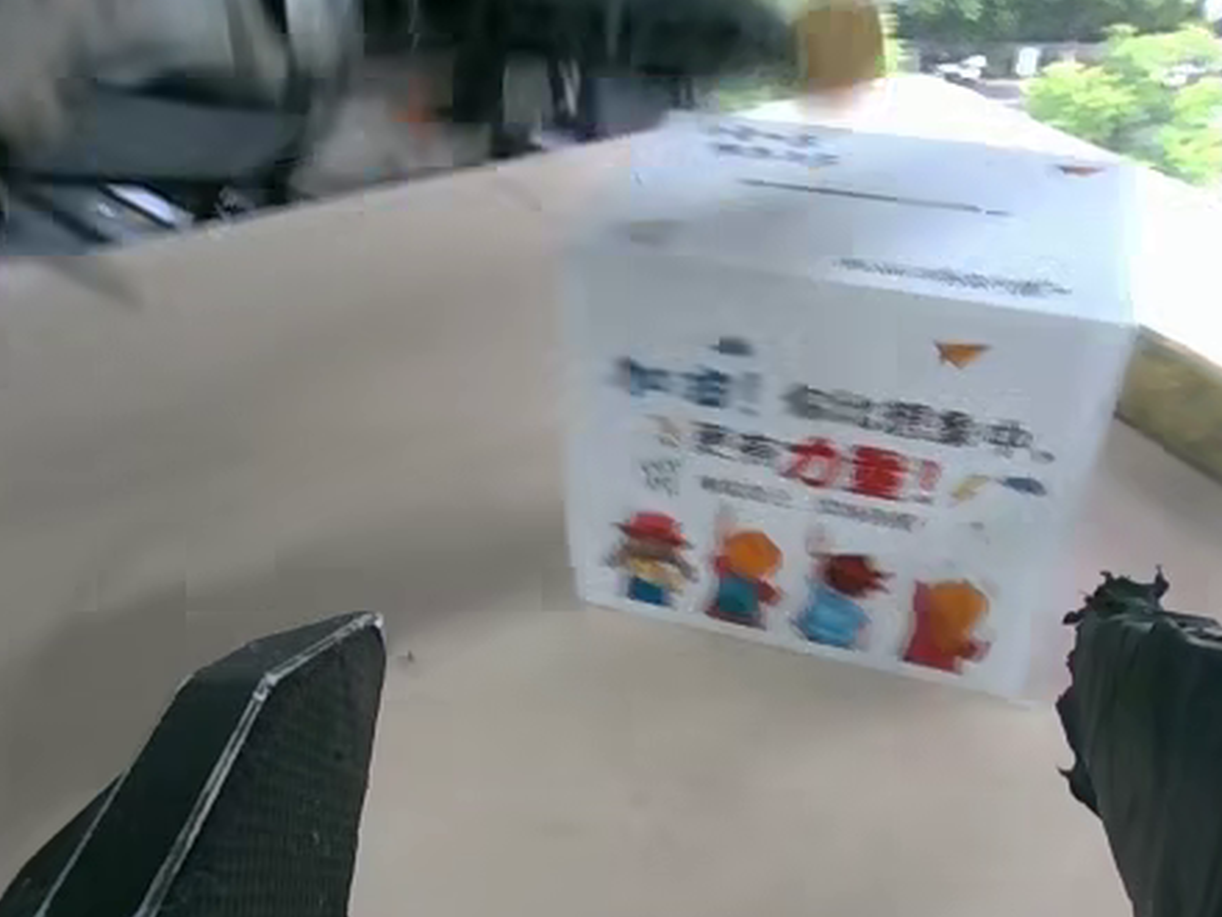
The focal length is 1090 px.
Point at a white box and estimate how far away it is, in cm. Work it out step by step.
Location: (848, 343)
Edges: (567, 323), (1099, 437)
Size in the image = √((1099 - 567)² + (437 - 323)²) = 544 px
True size ≈ 15.9 cm
Distance = focal length · true size / size in the image = 1090 · 15.9 / 544 = 31.9 cm
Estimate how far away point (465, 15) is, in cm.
23.8
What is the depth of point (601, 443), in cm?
35.7
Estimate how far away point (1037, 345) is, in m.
0.289
